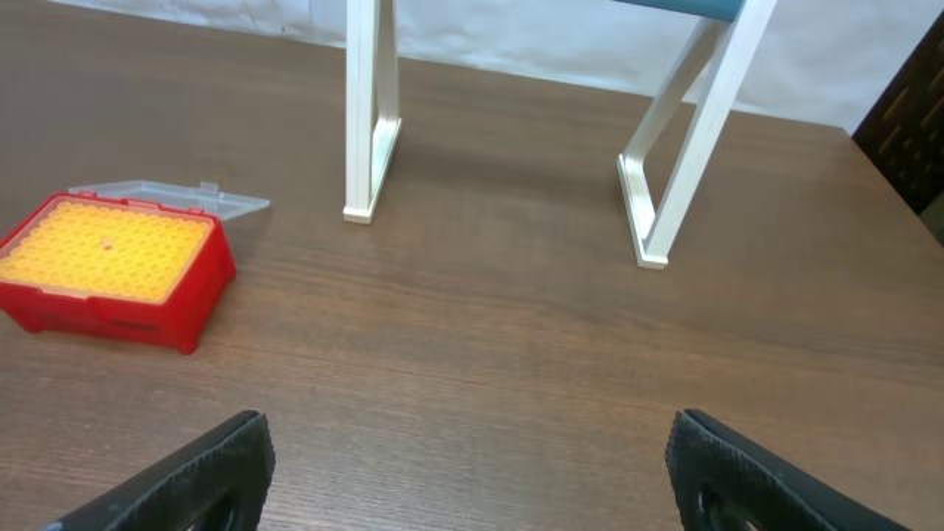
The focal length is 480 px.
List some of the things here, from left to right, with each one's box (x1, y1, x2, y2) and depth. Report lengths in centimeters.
1. red pipette tip box: [0, 192, 235, 354]; 32.0 cm
2. white stand: [344, 0, 401, 224]; 53.9 cm
3. white stand: [618, 0, 776, 270]; 35.1 cm

